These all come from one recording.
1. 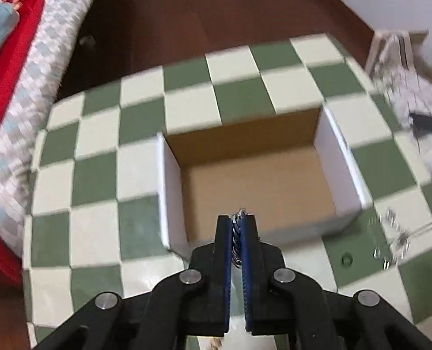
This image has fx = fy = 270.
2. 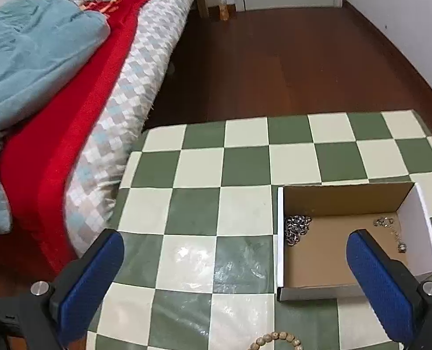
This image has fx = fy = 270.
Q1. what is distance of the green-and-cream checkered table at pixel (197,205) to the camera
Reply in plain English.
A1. Around 15.7 inches.

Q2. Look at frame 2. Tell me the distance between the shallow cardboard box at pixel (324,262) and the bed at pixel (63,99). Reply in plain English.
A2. I get 25.1 inches.

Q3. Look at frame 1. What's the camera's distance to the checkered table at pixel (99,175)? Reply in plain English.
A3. Somewhere near 13.9 inches.

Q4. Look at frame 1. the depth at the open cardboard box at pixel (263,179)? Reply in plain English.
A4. That's 12.5 inches.

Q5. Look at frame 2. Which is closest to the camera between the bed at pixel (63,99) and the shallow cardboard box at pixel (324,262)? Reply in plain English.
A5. The shallow cardboard box is in front.

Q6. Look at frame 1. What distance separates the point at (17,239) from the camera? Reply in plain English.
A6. It's about 14.4 inches away.

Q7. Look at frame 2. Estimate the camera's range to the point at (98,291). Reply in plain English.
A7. The point at (98,291) sits about 3.4 inches away.

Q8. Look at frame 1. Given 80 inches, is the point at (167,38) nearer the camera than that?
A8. yes

